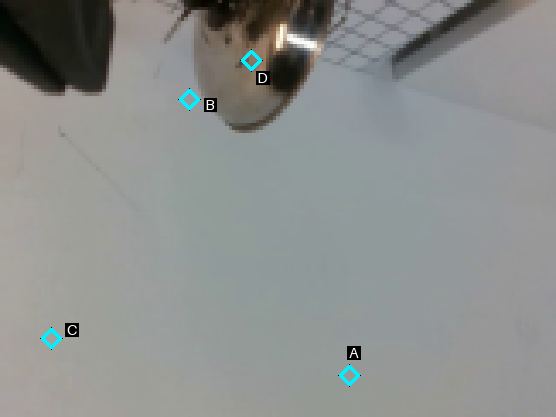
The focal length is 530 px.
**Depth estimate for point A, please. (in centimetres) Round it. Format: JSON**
{"result_cm": 67}

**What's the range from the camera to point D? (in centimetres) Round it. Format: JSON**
{"result_cm": 44}

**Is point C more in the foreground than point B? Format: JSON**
{"result": true}

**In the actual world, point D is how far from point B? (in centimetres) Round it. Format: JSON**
{"result_cm": 24}

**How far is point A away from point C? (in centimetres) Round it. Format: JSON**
{"result_cm": 36}

